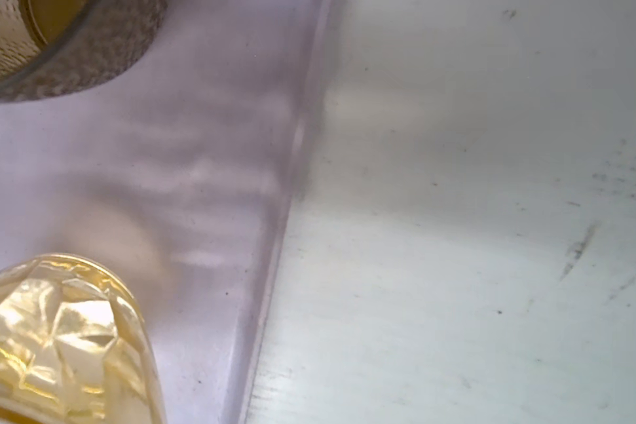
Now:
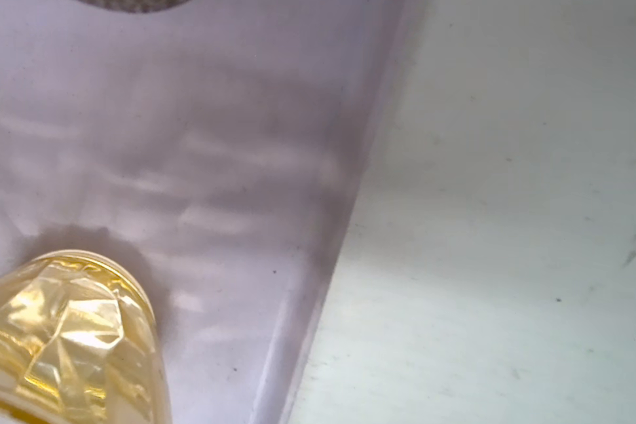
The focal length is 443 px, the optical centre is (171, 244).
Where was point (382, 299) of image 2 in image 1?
[329, 316]
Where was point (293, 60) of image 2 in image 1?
[225, 110]
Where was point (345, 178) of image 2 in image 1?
[280, 209]
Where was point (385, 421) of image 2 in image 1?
out of view
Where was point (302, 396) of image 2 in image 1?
[264, 406]
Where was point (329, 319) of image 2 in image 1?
[282, 335]
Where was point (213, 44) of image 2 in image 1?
[156, 100]
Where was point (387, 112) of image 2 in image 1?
[314, 149]
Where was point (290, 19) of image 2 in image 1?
[220, 76]
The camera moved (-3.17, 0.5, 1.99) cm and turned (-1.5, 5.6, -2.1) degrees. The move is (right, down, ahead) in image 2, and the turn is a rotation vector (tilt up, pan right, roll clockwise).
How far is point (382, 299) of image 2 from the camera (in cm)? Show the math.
Match in image 1: (329, 316)
Lens distortion: small
Corrected for the turn = (329, 316) rotated by (1.5, -5.6, 2.1) degrees = (279, 307)
Disparity in x = 279 - 382 = -103 px
Pixels from centre = 279 - 171 = 108 px
Depth = (focal length × move right - pixels from centre × move ahead) / disparity = (443 × (-3.17) - 108 × 1.99) / (-103) = (-1404.31 - 214.92) / (-103) = -1619.23 / (-103) = 15.7 cm
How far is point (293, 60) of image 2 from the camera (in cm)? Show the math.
Match in image 1: (225, 110)
Lens distortion: small, but non-square pixels can throw off triangulation
Estimated depth ≈ 13.6 cm
